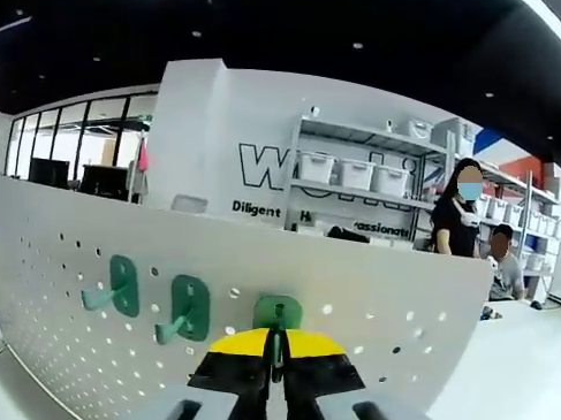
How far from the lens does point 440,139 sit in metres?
2.119

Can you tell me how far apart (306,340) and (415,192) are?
2912 millimetres

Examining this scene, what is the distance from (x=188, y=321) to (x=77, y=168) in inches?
188.31

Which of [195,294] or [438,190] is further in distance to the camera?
[438,190]

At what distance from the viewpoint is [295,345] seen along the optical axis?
89mm

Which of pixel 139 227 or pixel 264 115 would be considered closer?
pixel 139 227

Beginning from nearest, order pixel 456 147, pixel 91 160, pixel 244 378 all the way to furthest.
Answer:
pixel 244 378, pixel 456 147, pixel 91 160

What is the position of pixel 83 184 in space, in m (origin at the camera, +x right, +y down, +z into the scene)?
(-3.027, -0.410, 2.847)

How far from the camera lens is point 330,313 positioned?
0.122 meters

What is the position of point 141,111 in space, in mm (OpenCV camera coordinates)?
(-2162, -1566, 3139)

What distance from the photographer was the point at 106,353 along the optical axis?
0.140m

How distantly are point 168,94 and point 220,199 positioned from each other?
1.416 m

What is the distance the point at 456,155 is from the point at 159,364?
8.775 feet

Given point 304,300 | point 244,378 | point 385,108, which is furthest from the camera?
point 385,108

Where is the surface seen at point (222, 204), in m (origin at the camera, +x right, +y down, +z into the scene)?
(-0.625, -0.064, 2.607)

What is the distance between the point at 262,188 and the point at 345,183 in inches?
37.03

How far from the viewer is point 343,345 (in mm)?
122

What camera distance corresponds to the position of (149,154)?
243.8 cm

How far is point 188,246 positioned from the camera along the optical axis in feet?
0.411

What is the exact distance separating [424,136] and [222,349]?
2573 millimetres

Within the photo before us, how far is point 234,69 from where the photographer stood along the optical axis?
256.4cm

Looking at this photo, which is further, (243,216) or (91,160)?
(91,160)

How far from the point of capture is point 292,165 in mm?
1971
